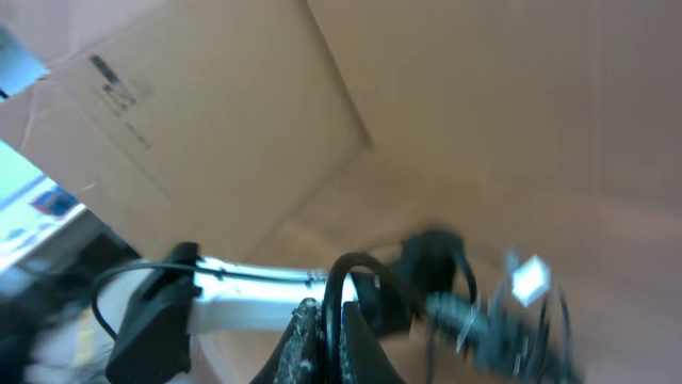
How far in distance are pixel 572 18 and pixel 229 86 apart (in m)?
0.788

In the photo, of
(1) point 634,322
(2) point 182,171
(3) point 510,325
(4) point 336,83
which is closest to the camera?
(3) point 510,325

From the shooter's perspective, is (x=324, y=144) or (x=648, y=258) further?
(x=324, y=144)

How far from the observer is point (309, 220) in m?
1.060

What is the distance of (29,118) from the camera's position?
721 millimetres

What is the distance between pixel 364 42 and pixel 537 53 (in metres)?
0.435

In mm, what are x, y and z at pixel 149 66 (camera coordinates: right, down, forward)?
(-457, -300, 833)

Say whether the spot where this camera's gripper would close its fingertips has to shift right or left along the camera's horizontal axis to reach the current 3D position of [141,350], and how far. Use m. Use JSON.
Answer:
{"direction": "left", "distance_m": 0.187}

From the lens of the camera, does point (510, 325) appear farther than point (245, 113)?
No

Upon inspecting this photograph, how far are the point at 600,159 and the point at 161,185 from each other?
0.985m

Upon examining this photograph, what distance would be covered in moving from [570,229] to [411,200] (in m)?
0.364

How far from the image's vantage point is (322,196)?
112.0 centimetres

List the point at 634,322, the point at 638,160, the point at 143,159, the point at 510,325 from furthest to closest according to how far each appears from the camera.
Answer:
the point at 143,159, the point at 638,160, the point at 634,322, the point at 510,325

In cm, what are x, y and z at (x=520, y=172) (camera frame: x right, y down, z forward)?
(42.0, -4.2, 79.4)

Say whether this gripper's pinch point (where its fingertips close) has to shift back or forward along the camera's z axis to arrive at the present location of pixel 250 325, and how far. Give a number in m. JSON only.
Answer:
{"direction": "forward", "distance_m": 0.270}

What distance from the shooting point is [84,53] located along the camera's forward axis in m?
0.759

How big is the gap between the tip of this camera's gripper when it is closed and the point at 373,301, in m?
0.312

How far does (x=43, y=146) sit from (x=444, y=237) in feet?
2.787

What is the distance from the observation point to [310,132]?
1.135 m

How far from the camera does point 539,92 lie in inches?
24.78

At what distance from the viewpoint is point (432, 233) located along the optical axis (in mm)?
408

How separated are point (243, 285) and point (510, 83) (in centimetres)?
60.7

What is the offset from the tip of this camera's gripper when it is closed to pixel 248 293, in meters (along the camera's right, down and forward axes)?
(-0.091, 0.071, 0.259)

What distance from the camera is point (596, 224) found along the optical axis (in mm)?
620

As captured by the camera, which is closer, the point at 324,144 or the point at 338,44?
the point at 338,44

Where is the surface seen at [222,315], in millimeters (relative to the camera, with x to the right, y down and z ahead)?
(-117, 126, 348)

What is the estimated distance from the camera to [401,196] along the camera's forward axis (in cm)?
93.5
